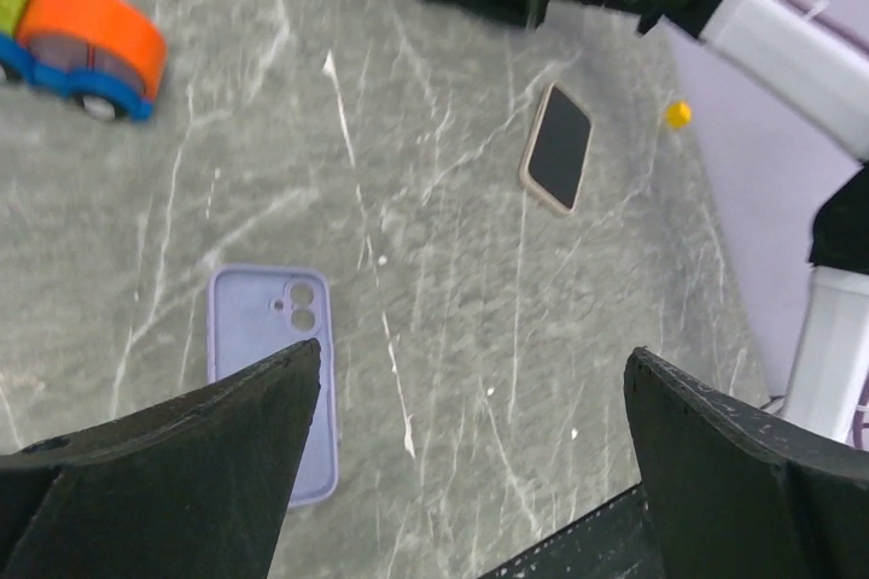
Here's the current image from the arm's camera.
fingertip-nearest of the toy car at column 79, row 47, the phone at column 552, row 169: the toy car
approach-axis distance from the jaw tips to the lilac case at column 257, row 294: 131 millimeters
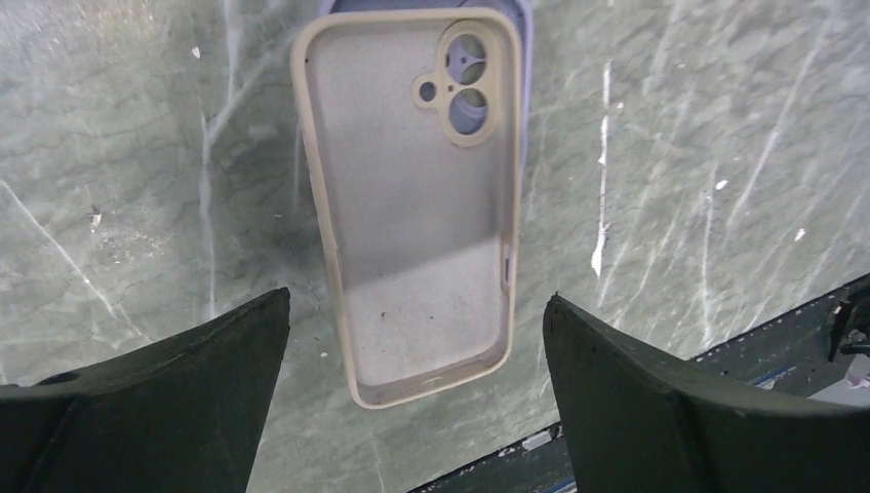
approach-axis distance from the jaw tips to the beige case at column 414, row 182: 47 millimeters
